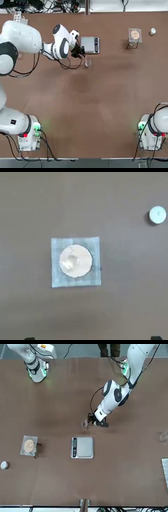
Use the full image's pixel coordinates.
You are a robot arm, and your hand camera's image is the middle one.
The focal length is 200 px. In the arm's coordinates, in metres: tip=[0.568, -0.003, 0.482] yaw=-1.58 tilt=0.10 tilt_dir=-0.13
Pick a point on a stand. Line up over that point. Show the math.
Stand: pixel (75, 261)
Spot straight below the gripper: (102, 284)
Error right in the picture ≈ -0.066 m
Error up in the picture ≈ 0.069 m
Picture right, in the arm's axes = (cos(yaw), sin(yaw)) = (cos(-1.58), sin(-1.58)) = (-0.009, -1.000)
Picture up, in the arm's axes = (-sin(yaw), cos(yaw)) = (1.000, -0.009)
Move = error right * picture right + error up * picture up = -0.066 * (-0.009, -1.000) + 0.069 * (1.000, -0.009) = (0.070, 0.065) m
New position = tip + move = (0.568, -0.003) + (0.070, 0.065) = (0.638, 0.062) m
Length of the move = sqrt(0.070^2 + 0.065^2) = 0.096 m
Already lined up (within 0.02 m)? 0.096 >= 0.02, so no
